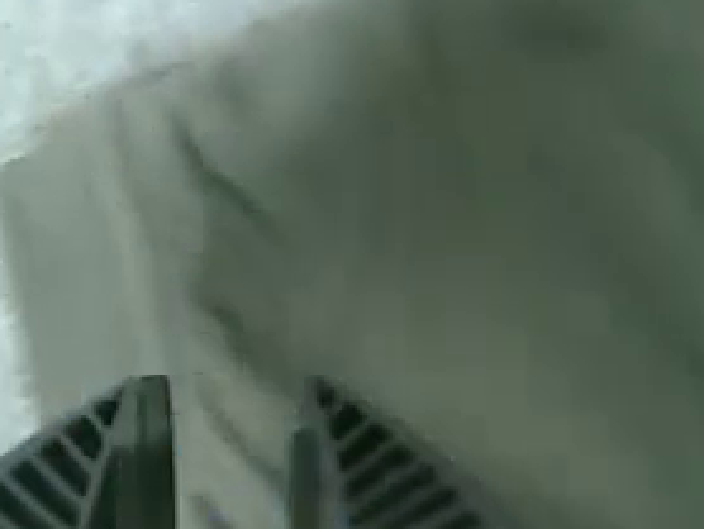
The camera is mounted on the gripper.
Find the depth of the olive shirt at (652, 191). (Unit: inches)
7.8 in.
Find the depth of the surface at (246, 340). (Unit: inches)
7.8 in.
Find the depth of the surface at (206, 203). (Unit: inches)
8.2 in.
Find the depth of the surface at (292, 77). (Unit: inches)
8.3 in.
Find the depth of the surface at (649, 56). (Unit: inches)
8.0 in.
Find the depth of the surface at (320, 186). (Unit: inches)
8.2 in.
